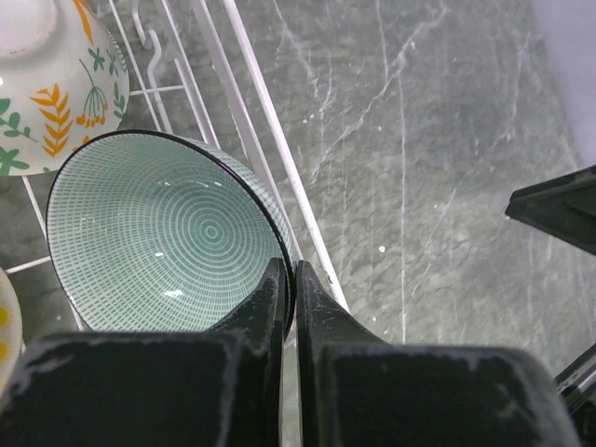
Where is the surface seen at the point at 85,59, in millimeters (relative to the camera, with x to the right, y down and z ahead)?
(-106, -84, 181)

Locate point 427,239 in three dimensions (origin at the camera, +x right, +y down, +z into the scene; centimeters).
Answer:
(14.2, 1.5, 39.5)

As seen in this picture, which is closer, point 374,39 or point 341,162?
point 341,162

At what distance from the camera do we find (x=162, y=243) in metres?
0.18

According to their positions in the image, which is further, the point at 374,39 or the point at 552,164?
the point at 552,164

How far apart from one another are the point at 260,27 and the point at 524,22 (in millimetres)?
506

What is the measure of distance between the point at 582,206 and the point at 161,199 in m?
0.27

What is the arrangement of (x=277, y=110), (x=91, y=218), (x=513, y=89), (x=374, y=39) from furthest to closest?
1. (x=513, y=89)
2. (x=374, y=39)
3. (x=277, y=110)
4. (x=91, y=218)

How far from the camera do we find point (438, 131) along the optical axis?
0.44m

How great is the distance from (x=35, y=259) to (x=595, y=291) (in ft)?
2.29

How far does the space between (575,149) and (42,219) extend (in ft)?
2.41

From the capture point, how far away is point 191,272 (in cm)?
18.4

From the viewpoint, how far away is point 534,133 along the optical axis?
0.55 meters

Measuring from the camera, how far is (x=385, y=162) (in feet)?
1.27

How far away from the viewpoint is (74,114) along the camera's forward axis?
186 mm

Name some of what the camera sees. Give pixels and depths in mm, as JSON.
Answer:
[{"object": "teal bowl", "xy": [158, 242], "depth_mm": 181}, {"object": "floral bowl", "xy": [47, 84], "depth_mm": 169}]

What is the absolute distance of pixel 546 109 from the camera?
577 mm

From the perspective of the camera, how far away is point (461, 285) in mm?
408
